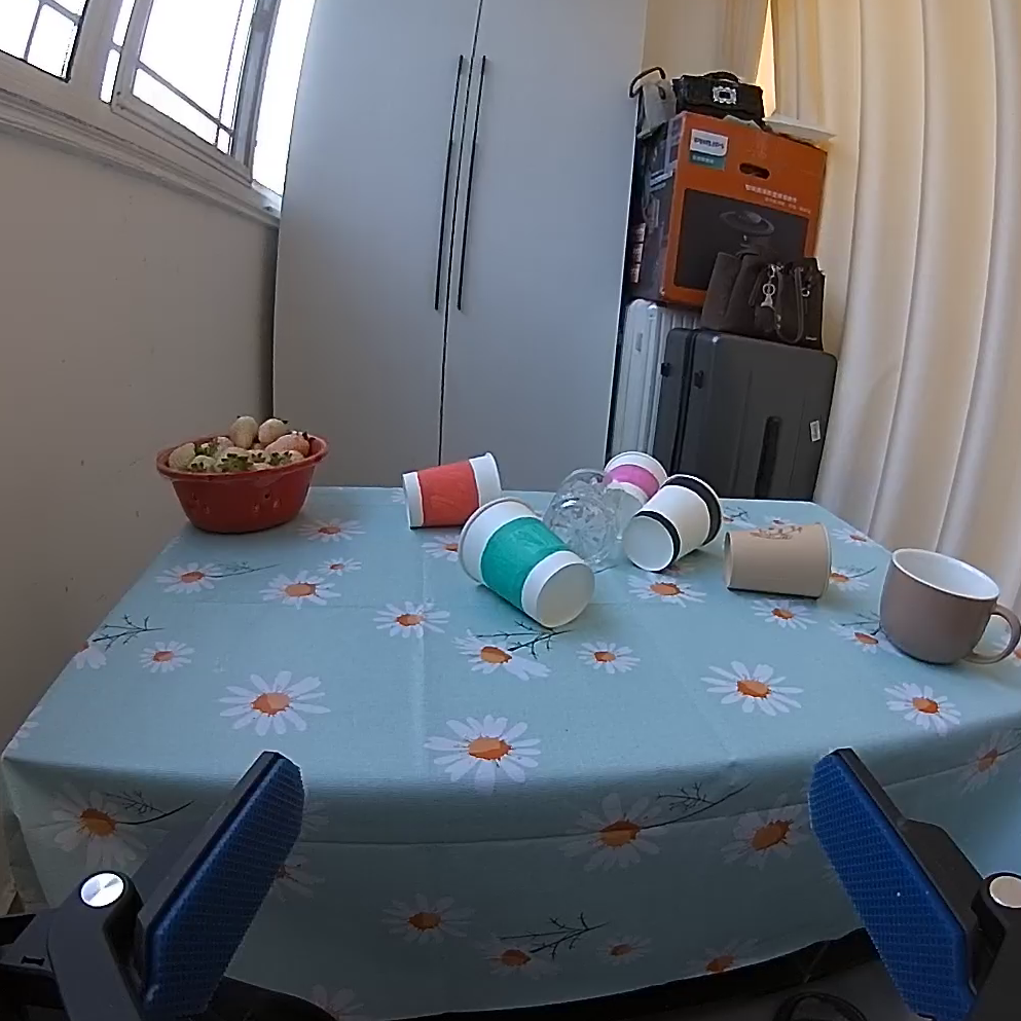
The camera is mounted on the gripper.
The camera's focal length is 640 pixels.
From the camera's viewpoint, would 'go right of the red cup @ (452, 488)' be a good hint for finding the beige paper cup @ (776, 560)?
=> Yes
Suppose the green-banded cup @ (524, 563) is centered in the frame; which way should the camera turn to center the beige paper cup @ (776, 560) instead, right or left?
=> Right
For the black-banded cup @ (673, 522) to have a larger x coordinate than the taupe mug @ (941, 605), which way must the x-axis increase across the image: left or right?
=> Left
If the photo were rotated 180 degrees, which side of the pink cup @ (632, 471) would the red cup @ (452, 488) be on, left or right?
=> Right
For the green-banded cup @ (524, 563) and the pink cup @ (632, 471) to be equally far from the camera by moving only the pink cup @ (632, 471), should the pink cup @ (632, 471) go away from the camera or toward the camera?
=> Toward the camera
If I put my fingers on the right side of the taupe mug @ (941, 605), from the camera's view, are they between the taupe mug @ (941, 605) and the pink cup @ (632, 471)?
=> No
